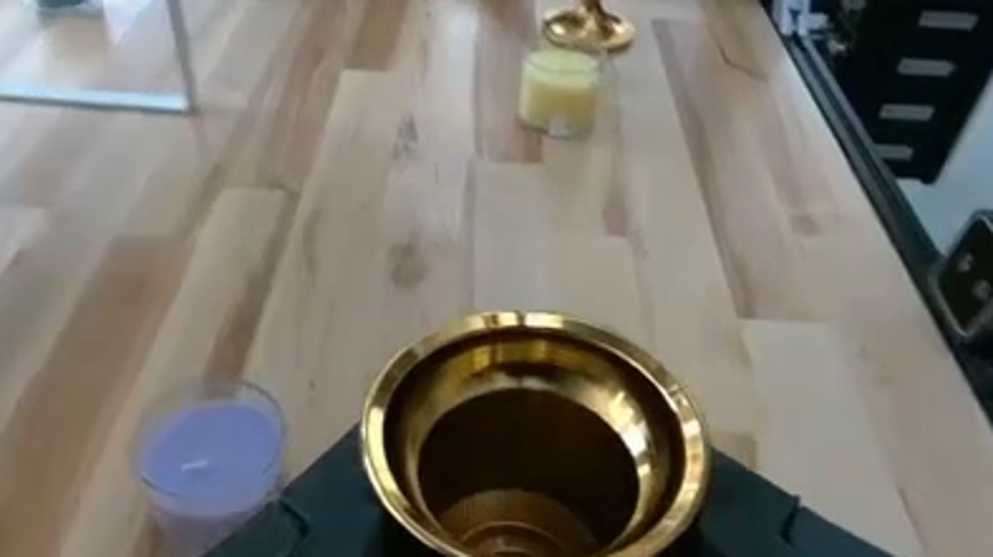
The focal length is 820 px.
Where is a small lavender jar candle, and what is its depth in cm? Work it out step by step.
Position in the image: (212, 429)
Endpoints: (147, 488), (281, 453)
Size in the image = sqrt((281 - 147)**2 + (488 - 453)**2) = 138 px
True size ~ 4.6 cm
Depth = focal length * true size / size in the image = 820 * 4.6 / 138 = 27.3 cm
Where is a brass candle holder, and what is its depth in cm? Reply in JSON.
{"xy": [533, 427], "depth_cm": 9.4}
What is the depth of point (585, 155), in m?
0.51
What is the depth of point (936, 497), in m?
0.33
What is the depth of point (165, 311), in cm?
39.5
